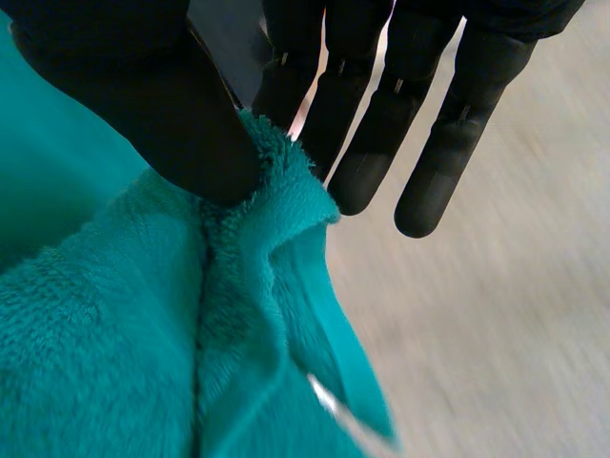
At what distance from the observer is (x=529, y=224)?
597mm

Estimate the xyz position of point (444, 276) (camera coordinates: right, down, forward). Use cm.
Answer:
(23.3, 8.2, 61.1)

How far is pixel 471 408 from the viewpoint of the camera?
1.697 feet

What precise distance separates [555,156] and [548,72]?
0.629 feet

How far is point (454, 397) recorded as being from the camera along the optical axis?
20.91 inches

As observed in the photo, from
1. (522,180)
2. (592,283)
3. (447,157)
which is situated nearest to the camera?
(447,157)

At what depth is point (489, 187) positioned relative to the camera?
2.128 feet

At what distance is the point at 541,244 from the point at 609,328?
5.50 inches

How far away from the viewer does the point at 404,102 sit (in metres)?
0.135

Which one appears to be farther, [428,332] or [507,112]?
[507,112]

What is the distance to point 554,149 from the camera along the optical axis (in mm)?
635

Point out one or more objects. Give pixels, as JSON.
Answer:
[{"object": "towel", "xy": [115, 334]}]

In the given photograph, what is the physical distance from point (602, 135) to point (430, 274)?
367mm

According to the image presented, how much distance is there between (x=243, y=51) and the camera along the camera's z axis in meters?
0.424

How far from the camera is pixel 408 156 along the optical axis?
0.736 metres

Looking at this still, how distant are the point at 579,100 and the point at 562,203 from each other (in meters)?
0.210

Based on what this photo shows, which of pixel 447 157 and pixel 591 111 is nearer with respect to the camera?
pixel 447 157

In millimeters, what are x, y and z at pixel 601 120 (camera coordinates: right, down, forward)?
(506, -177, 627)
